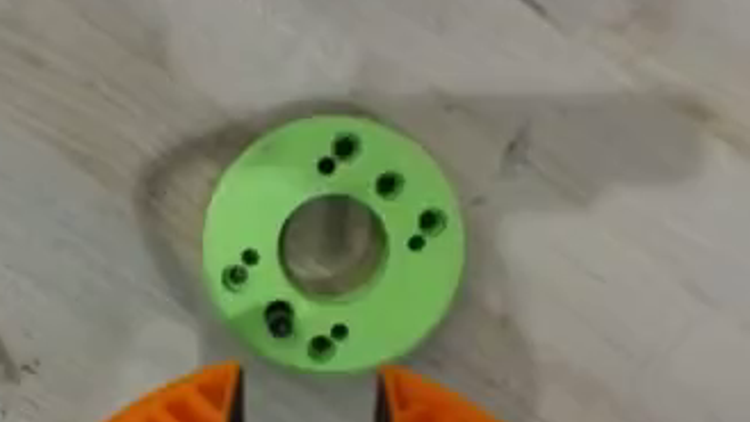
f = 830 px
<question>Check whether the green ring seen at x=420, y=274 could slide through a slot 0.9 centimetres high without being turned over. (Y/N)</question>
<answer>N</answer>
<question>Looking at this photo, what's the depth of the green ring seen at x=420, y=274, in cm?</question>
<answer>28.0 centimetres</answer>
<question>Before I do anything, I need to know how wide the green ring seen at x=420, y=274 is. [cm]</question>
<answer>8.7 centimetres</answer>
